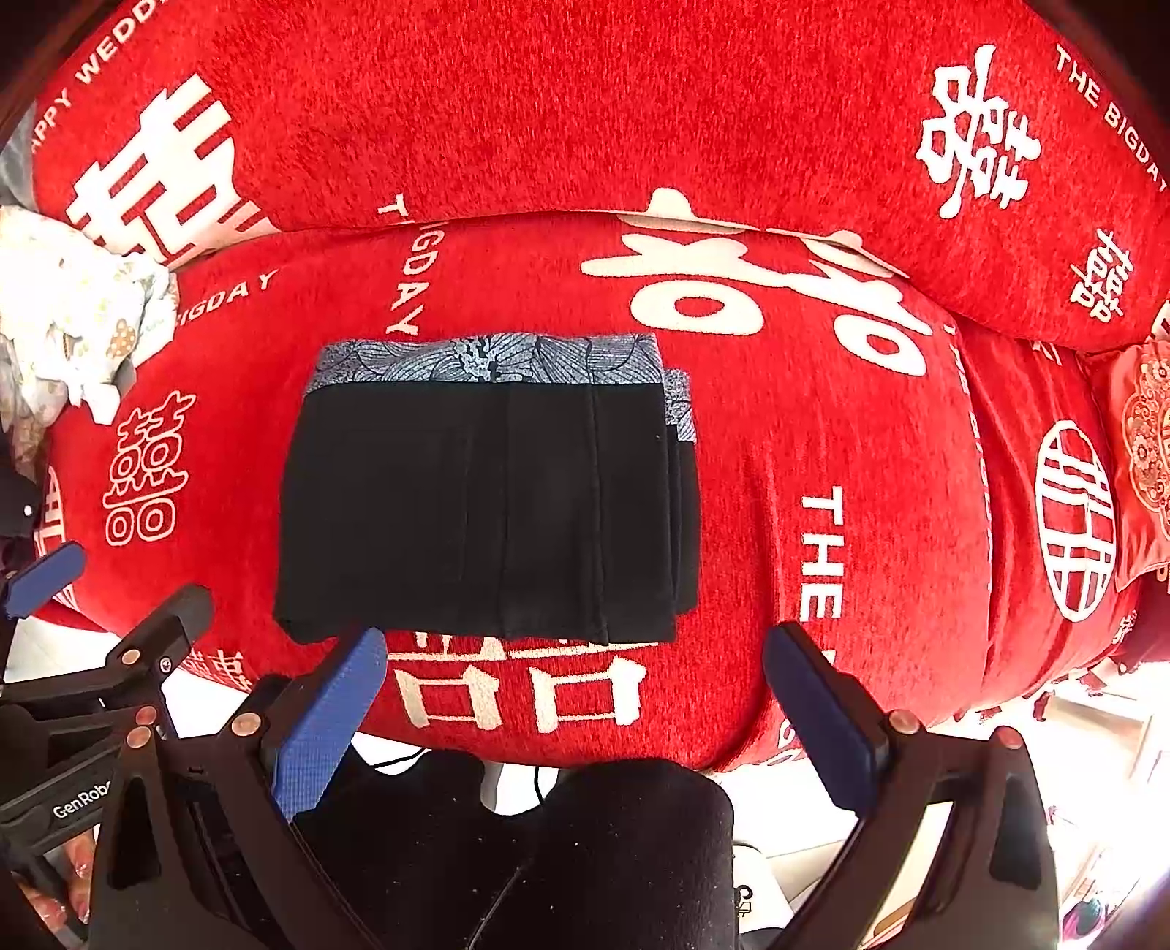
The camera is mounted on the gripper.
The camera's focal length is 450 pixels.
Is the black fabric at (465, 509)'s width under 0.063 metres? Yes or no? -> No.
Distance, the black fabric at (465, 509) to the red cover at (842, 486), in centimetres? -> About 29.3 centimetres.
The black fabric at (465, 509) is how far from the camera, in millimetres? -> About 271 millimetres.
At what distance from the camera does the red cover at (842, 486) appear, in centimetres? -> About 32.5 centimetres.
